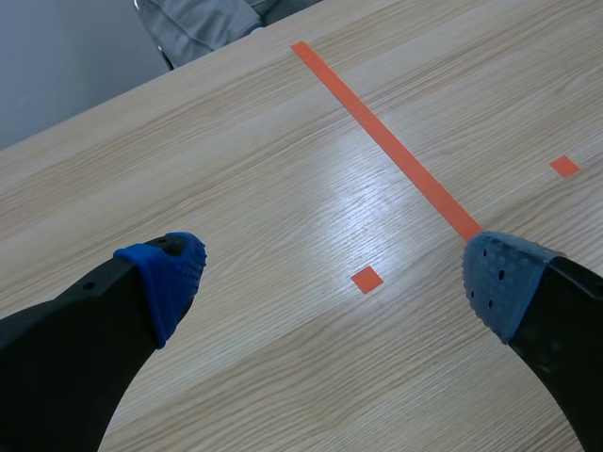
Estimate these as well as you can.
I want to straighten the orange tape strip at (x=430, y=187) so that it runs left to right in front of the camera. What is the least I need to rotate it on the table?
62°
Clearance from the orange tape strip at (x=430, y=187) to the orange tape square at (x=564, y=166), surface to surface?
10 cm
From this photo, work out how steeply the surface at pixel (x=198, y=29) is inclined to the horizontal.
36°
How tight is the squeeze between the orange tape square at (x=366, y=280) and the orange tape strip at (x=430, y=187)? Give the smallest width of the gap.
8 cm
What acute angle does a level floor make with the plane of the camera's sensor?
31°
